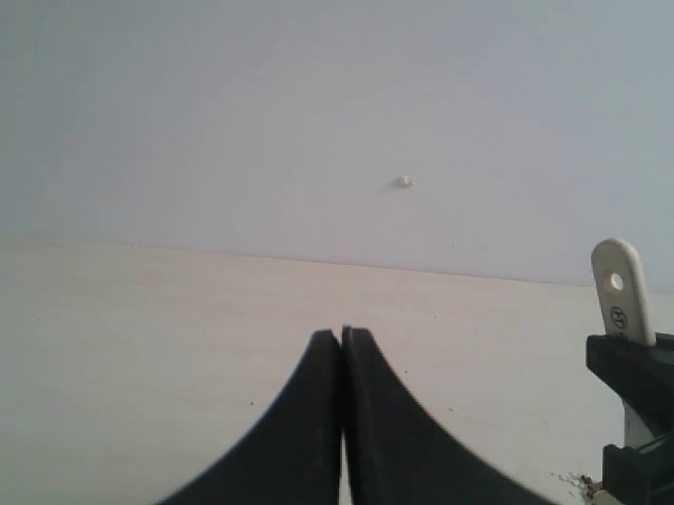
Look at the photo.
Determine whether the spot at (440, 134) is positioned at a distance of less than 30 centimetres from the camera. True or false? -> false
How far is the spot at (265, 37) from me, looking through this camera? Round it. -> 57 centimetres
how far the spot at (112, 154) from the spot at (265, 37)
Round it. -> 23 centimetres
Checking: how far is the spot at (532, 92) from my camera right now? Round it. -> 62 centimetres
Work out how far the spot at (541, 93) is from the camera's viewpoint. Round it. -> 62 centimetres
